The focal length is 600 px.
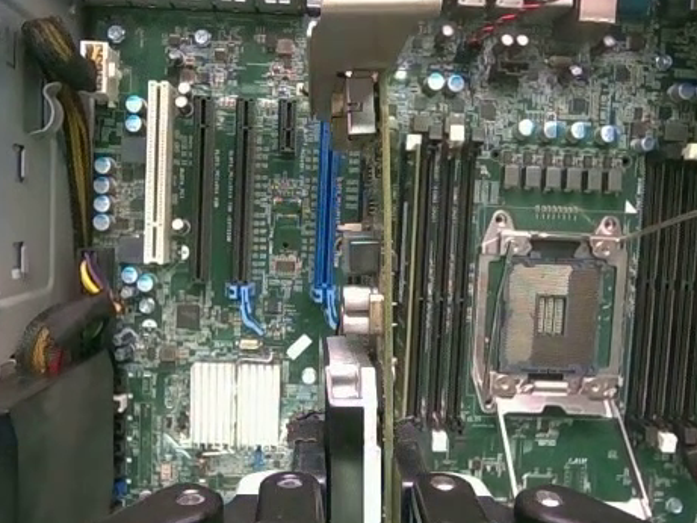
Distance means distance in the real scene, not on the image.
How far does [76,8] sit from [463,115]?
19.2 cm

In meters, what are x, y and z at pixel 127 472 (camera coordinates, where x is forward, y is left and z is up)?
(0.297, 0.113, -0.108)

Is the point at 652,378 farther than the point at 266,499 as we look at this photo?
Yes

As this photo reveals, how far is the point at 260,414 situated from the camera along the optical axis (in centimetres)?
29.6

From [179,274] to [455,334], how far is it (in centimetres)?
14.1

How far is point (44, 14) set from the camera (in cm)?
24.0

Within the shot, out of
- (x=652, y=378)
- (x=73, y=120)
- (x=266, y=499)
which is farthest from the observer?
(x=652, y=378)

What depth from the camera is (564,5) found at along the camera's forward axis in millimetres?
271

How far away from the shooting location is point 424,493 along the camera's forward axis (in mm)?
106

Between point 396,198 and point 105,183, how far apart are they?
0.464 feet

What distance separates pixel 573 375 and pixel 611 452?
0.048m

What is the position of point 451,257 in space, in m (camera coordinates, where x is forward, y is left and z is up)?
(0.300, -0.051, 0.002)

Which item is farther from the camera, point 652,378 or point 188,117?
point 652,378

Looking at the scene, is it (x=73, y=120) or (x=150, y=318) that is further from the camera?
(x=150, y=318)

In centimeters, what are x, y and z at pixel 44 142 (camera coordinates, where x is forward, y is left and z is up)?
(24.8, 13.1, 5.1)

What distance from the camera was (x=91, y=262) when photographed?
0.858 feet

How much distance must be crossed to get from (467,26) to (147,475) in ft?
0.905

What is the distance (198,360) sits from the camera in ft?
0.968

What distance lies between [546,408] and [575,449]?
3.4cm

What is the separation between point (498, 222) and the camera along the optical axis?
303mm

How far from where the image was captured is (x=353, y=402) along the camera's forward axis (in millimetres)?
134

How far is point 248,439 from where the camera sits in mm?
296

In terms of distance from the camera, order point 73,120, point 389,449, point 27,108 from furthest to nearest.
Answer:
point 73,120
point 27,108
point 389,449
